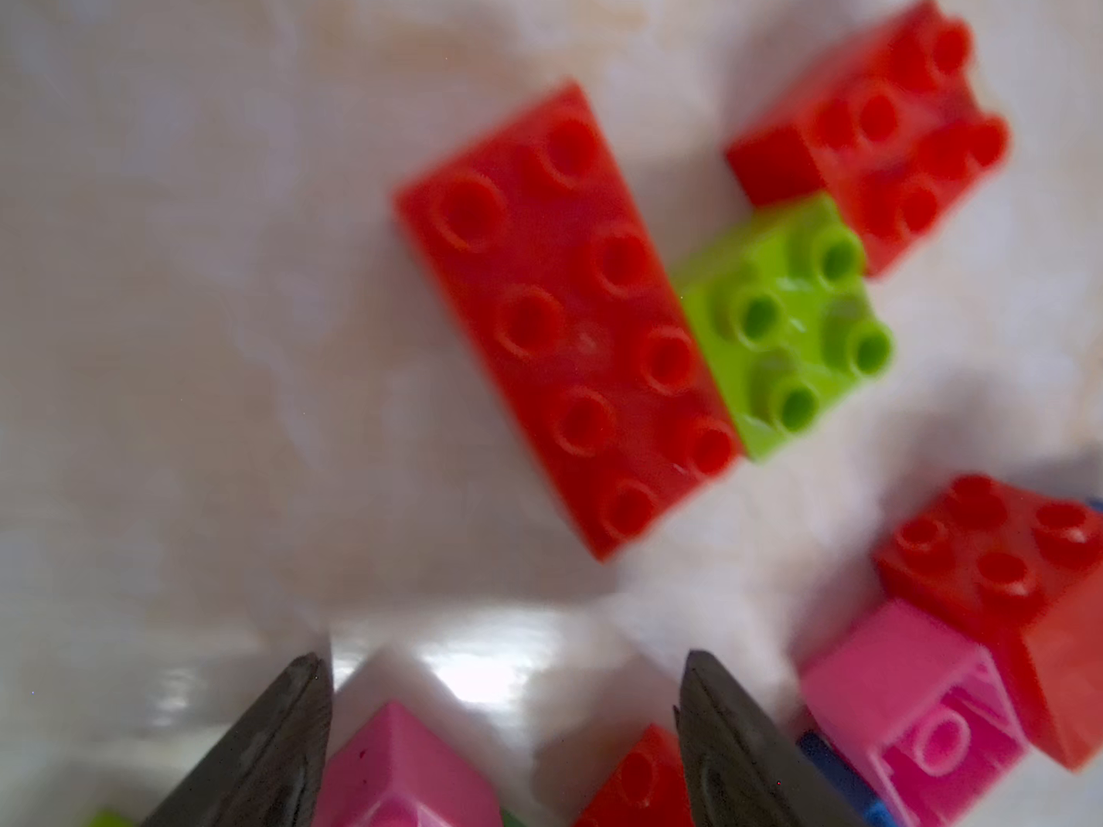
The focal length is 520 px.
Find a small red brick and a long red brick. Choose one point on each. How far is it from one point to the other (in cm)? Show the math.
Small red brick: at (632, 801), depth ~ 11.0 cm
Long red brick: at (559, 318), depth ~ 7.4 cm
Gap in the image plane ~ 9.3 cm
Depth gap = 11.0 - 7.4 = 3.6 cm
Straight-line distance = sqrt(gap in the image plane**2 + depth gap**2) = sqrt(9.3**2 + 3.6**2) = 10.0 cm
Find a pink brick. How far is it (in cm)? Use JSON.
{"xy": [400, 794], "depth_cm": 8.4}
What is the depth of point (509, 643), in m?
0.10
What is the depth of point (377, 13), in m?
0.08
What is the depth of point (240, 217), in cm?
8.2
